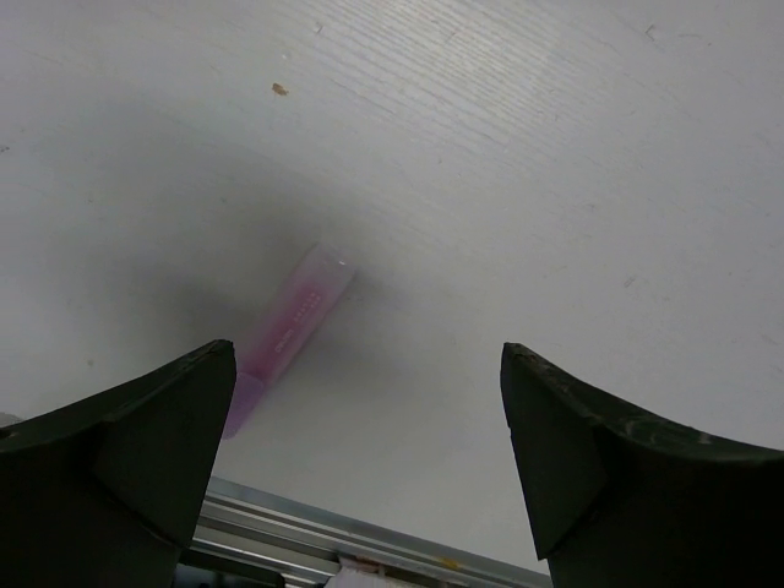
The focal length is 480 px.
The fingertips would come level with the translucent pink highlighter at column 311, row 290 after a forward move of 66 mm.
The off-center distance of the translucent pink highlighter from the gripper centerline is 29 mm to the left.
